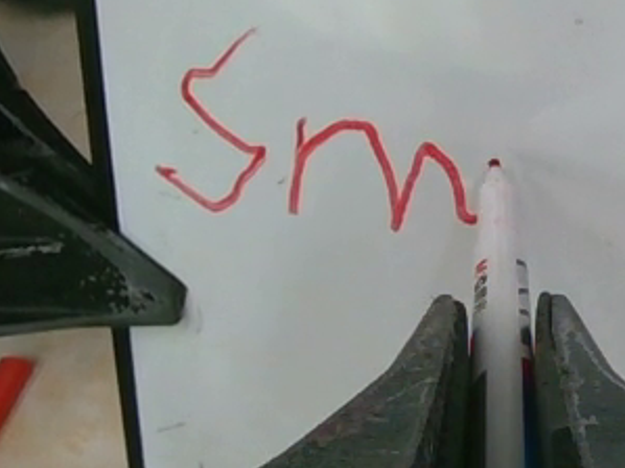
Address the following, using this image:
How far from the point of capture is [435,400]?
100 mm

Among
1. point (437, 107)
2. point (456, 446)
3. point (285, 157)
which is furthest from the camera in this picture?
point (285, 157)

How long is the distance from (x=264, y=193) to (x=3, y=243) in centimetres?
7.6

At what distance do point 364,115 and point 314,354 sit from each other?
0.075m

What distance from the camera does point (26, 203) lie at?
26.3cm

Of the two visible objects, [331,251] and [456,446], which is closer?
[456,446]

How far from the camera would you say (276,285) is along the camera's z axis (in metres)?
0.257

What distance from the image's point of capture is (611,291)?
21.0 cm

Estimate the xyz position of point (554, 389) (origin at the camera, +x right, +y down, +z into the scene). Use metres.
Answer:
(0.028, 0.018, 0.103)

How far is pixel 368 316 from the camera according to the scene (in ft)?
0.812

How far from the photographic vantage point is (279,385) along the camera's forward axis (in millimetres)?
273

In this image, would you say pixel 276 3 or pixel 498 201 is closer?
pixel 498 201

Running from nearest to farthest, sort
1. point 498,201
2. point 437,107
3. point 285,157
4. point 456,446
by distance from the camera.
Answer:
point 456,446
point 498,201
point 437,107
point 285,157

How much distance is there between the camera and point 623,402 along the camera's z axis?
3.78 inches

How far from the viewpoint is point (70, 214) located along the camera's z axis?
26.5 cm

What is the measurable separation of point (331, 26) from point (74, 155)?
0.332ft

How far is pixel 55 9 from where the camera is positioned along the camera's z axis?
1.530 ft

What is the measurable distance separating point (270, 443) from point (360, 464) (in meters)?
0.207

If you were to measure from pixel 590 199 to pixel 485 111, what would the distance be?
0.032 meters

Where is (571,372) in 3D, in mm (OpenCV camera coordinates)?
(31, 17, 106)

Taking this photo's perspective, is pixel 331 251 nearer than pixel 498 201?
No

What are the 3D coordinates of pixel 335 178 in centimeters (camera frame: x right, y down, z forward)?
(0.6, -1.4, 23.3)

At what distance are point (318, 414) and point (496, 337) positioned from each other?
151 millimetres
